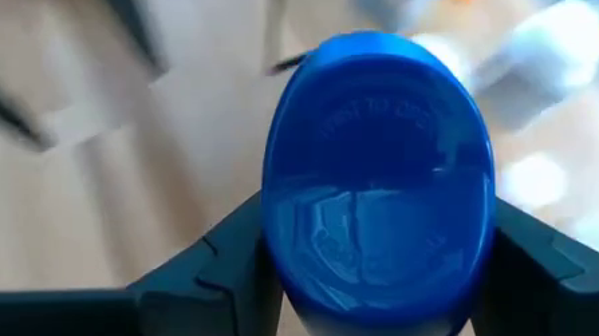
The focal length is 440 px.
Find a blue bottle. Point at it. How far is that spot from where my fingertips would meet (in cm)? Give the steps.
Where the fingertips would meet: pixel (369, 199), depth ≈ 10.9 cm
Blue bottle: pixel (379, 165), depth ≈ 7.7 cm
Ahead = object depth - fingertip depth = 7.7 - 10.9 = -3.2 cm
Right of the fingertips ≈ -0.1 cm
Down from the fingertips ≈ -1.1 cm
Total distance = √(ahead² + right² + down²) = √((-3.2)² + (-0.1)² + (-1.1)²) = 3.4 cm
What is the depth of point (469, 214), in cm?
7.4
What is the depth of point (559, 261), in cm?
6.6
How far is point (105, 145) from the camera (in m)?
0.403
